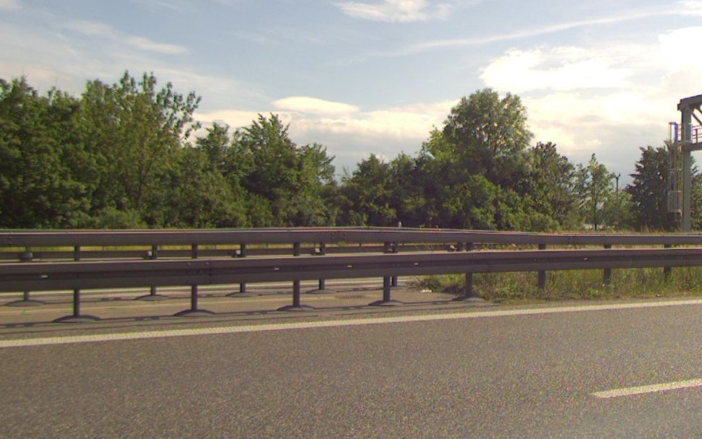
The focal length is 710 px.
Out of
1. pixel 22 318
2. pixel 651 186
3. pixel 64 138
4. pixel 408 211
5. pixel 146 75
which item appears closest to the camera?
pixel 22 318

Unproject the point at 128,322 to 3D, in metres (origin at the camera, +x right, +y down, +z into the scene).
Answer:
(-2.42, 1.09, 8.28)

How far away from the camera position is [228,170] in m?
37.8

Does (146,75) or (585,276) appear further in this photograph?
(146,75)

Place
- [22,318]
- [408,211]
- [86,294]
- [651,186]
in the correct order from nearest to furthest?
[22,318], [86,294], [408,211], [651,186]

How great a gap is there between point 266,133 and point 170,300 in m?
38.2

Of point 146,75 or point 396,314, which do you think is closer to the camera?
point 396,314

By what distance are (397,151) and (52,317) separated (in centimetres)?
3249

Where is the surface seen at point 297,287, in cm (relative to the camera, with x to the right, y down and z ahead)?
(-84, 106, 1179)

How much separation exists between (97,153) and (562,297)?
2662cm

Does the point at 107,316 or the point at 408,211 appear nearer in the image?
the point at 107,316

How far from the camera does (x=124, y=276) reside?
28.9ft

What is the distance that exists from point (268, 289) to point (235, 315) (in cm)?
286

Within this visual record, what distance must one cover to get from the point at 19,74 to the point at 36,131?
9.02ft

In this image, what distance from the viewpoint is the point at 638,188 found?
179 ft

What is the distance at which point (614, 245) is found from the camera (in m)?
11.3

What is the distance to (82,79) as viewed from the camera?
33.6 meters

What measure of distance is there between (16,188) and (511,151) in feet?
82.0

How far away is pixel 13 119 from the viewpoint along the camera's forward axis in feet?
99.8

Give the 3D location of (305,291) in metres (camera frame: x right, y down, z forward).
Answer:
(-0.67, 1.08, 11.29)

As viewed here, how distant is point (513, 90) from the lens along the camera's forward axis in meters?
42.0

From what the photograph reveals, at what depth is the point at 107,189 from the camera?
35.0 metres

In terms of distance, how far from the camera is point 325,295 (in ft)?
35.0
